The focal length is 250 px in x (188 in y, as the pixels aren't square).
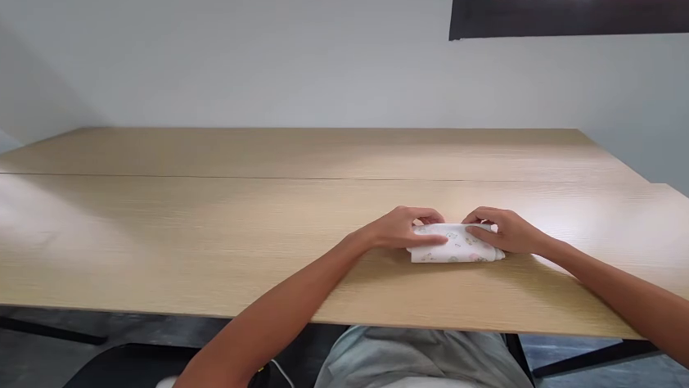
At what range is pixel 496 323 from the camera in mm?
267

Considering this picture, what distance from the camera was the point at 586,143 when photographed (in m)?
0.631

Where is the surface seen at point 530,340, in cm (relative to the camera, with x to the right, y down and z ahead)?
(72.6, 75.8, 80.8)

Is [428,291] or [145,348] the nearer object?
[428,291]

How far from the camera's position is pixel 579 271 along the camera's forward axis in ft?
0.867

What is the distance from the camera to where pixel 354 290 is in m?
0.351

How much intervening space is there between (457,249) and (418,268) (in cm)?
7.0

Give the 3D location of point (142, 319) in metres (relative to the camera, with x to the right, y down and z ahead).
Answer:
(-0.812, 0.689, 1.199)

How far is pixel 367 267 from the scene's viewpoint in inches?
14.93

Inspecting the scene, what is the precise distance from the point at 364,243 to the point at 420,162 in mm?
392

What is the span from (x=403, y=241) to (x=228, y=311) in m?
0.267

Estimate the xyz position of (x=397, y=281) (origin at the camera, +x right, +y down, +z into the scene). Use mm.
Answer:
(76, 166, 348)

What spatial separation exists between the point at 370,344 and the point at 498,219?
0.328 meters

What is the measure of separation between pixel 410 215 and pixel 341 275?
0.145m

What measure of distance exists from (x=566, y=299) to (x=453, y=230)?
7.65 inches

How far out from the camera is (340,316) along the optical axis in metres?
0.325

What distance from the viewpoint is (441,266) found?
13.76 inches

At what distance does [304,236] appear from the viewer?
483 mm

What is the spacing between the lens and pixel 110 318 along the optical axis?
4.005 ft
